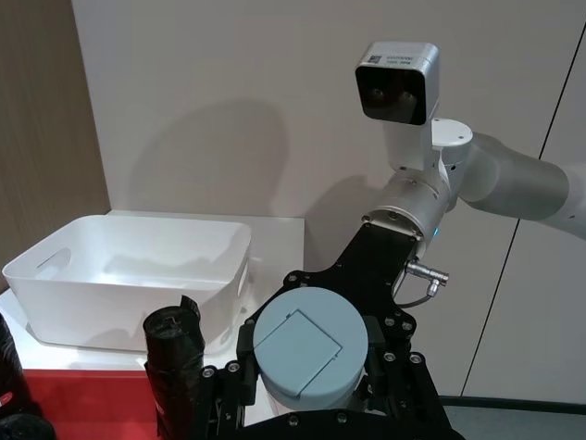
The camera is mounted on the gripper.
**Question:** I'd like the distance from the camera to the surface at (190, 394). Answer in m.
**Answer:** 0.326 metres

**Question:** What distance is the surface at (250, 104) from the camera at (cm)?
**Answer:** 79.8 centimetres

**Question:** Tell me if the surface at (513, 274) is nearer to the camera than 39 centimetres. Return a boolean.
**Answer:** false

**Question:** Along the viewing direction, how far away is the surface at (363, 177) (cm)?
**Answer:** 85.3 centimetres

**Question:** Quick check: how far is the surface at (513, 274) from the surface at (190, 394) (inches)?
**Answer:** 36.4 inches

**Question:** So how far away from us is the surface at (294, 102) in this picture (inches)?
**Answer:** 31.2 inches

